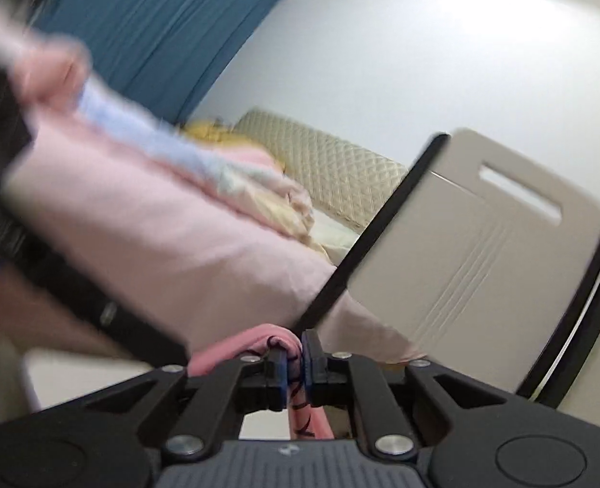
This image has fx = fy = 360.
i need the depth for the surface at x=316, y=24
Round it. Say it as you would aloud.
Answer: Two hundred forty-one centimetres.
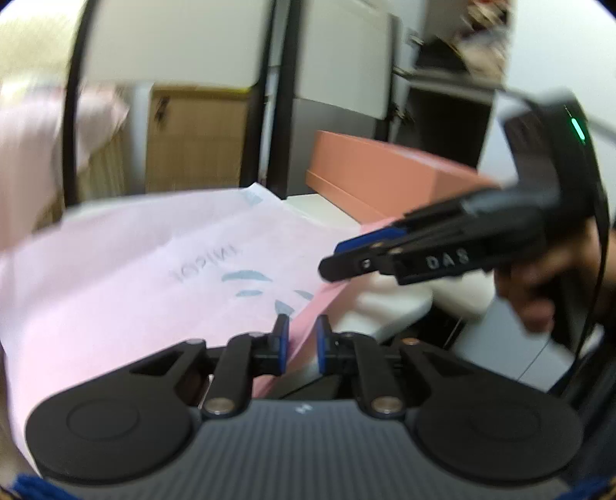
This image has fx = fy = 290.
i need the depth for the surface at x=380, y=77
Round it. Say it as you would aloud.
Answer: Fifty-six centimetres.
